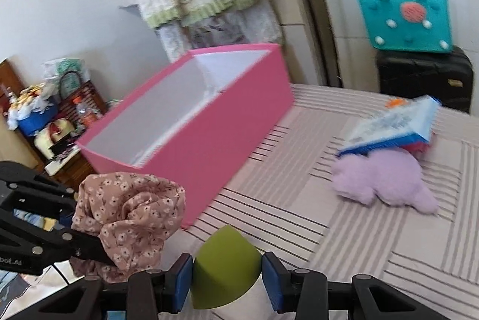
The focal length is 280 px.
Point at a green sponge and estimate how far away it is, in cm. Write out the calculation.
Position in the image: (227, 262)
Opposite edges: (192, 303), (248, 242)
Apparent size = √((248 − 192)² + (303 − 242)²) = 83 px
True size ≈ 4.5 cm
Distance from the camera = focal length × true size ÷ apparent size = 280 × 4.5 ÷ 83 = 15.2 cm
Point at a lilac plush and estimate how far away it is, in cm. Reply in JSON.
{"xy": [390, 172], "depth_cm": 24.5}
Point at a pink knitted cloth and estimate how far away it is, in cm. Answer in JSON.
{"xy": [133, 212], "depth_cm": 17.5}
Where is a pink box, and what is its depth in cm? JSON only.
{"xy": [192, 125], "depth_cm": 29.2}
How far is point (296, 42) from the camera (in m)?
1.185
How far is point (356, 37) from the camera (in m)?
0.887
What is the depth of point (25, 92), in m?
0.947
